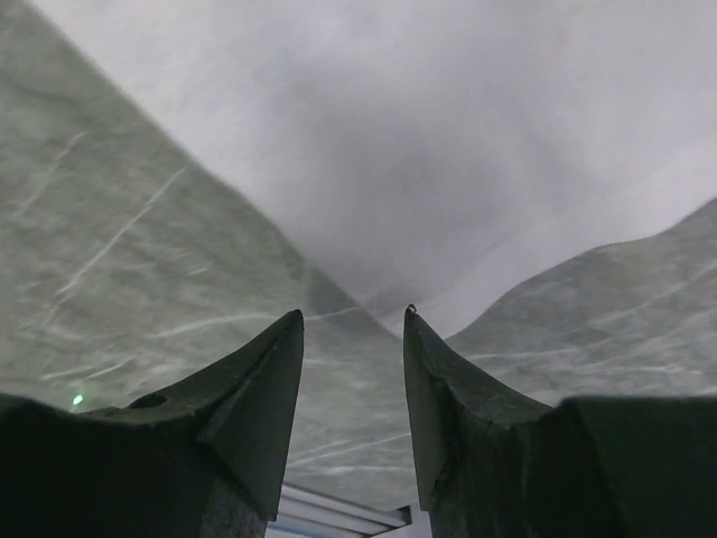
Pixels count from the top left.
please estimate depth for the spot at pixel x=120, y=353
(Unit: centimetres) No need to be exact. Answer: 17 centimetres
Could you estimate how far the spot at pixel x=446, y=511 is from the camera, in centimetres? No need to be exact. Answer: 7 centimetres
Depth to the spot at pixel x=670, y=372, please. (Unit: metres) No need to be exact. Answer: 0.23 metres
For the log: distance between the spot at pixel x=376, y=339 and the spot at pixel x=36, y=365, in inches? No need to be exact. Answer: 5 inches
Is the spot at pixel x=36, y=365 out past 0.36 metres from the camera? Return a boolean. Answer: false
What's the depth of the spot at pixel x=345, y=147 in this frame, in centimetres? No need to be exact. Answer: 12 centimetres
